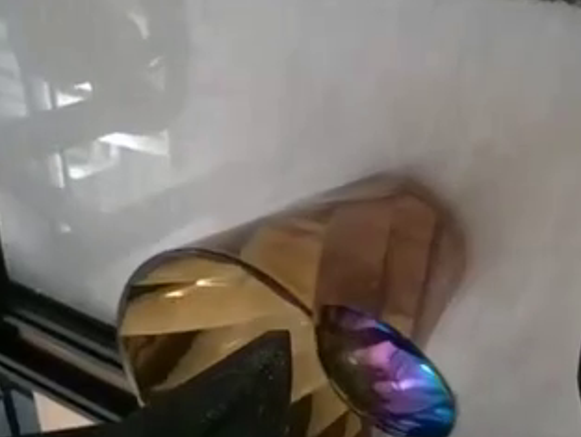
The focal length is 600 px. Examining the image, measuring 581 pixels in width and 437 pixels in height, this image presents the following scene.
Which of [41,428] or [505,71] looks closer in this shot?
[505,71]

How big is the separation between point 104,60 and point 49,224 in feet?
0.435

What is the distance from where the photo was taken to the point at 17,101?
1.253ft

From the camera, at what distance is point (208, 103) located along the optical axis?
30.2cm

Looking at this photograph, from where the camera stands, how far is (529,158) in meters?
0.222

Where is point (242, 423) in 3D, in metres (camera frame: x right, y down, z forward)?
(-0.006, 0.027, 0.080)

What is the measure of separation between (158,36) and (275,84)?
0.068 m

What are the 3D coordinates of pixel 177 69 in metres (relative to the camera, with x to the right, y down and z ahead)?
(-0.053, -0.071, 0.306)

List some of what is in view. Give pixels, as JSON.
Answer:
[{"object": "iridescent spoon", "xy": [388, 380]}]

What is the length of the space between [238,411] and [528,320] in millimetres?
200

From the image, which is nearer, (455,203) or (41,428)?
(455,203)

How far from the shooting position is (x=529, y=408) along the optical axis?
0.850ft

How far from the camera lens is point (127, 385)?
0.410m

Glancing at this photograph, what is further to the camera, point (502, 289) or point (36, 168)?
point (36, 168)

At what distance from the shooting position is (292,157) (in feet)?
0.936

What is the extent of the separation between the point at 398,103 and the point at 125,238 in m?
0.201

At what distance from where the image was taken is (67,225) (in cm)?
40.3

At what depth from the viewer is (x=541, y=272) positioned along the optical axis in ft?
0.769
